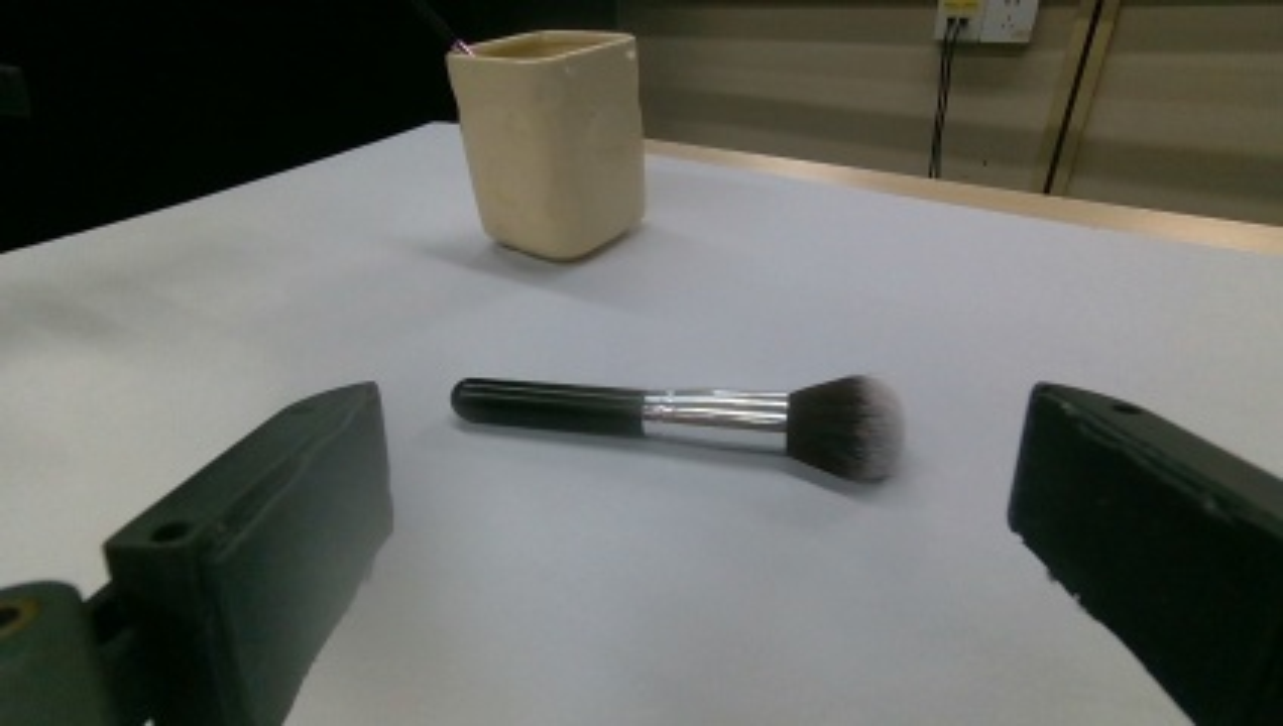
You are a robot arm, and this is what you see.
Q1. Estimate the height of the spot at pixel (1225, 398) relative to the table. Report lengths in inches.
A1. 0.0 inches

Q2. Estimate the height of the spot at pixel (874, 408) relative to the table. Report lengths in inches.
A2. 1.0 inches

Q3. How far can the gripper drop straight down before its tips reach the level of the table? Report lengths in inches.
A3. 3.6 inches

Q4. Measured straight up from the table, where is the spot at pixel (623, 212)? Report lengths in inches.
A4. 0.7 inches

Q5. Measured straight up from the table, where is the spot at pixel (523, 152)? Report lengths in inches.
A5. 2.5 inches

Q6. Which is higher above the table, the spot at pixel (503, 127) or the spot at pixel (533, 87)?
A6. the spot at pixel (533, 87)

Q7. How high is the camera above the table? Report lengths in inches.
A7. 6.3 inches

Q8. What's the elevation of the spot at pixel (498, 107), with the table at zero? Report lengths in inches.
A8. 3.4 inches

